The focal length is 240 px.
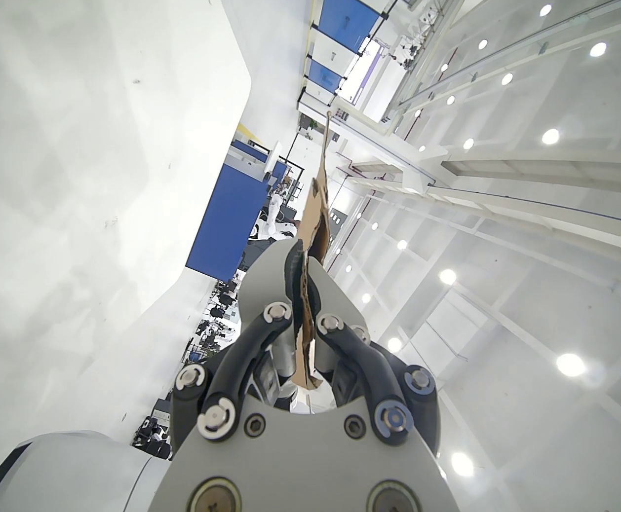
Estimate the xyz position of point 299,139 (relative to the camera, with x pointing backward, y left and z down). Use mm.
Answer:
(-7312, 327, -3603)

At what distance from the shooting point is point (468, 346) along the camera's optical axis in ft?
14.56

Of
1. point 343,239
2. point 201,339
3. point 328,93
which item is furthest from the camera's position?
point 343,239

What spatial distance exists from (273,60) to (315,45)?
2135 mm

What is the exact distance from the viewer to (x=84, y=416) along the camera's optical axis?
2307 millimetres

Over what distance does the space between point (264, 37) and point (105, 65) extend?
9.997 feet

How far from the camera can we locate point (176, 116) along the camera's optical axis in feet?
1.08

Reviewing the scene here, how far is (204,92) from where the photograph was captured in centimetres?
37.4

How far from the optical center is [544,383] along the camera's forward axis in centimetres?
343.2

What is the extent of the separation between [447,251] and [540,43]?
382.7cm

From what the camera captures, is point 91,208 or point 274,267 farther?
point 91,208

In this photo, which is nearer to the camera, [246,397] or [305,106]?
[246,397]

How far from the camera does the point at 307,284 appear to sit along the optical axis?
114 mm

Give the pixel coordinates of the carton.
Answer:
[314,212]

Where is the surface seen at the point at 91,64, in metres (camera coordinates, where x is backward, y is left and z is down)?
(-0.168, 0.174, -0.154)

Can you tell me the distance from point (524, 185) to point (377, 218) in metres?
4.09

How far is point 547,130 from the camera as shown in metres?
3.78

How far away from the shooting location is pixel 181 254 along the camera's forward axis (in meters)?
0.64
